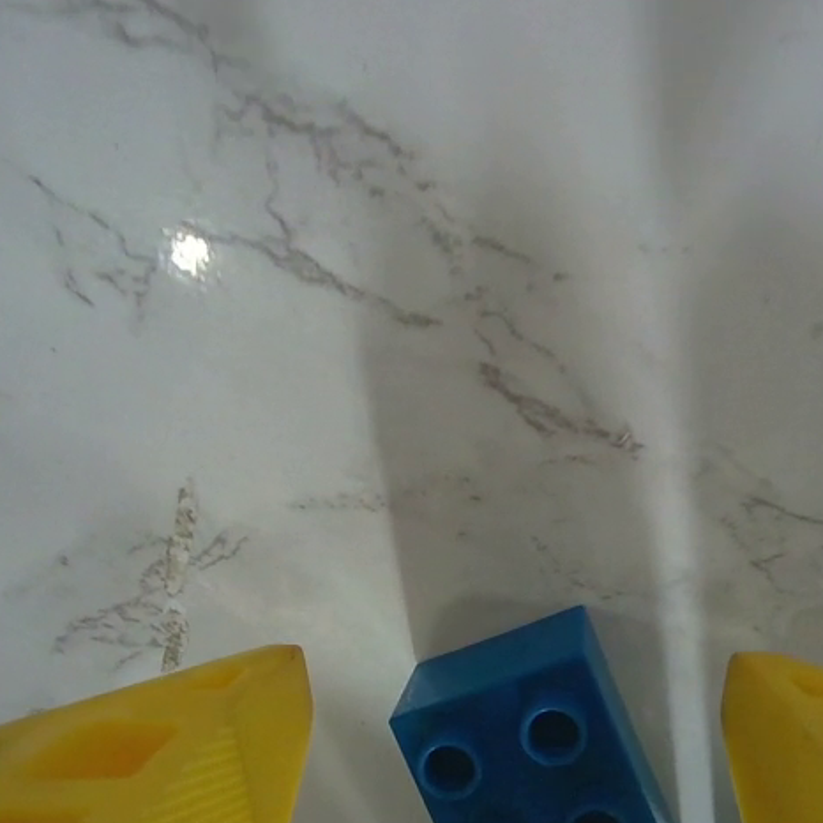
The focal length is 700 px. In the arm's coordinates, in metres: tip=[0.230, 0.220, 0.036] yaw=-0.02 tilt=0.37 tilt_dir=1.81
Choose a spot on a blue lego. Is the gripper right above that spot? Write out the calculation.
Blue lego: pixel (511, 728)
Going straight down, the gripper lands at: (522, 667)
Gap right in the picture ≈ -0.002 m
Gap up in the picture ≈ -0.009 m
Picture right, in the arm's axes = (cos(yaw), sin(yaw)) = (cos(-0.02), sin(-0.02)) = (1.000, -0.020)
Picture up, in the arm's axes = (-sin(yaw), cos(yaw)) = (0.020, 1.000)
Move = gap right × picture right + gap up × picture up = -0.002 × (1.000, -0.020) + (-0.009) × (0.020, 1.000) = (-0.002, -0.009) m
New position = tip + move = (0.230, 0.220) + (-0.002, -0.009) = (0.228, 0.211) m
Distance to move = √((-0.002)² + (-0.009)²) = 0.009 m
Lined up (within 0.02 m)? 0.009 < 0.02, so yes
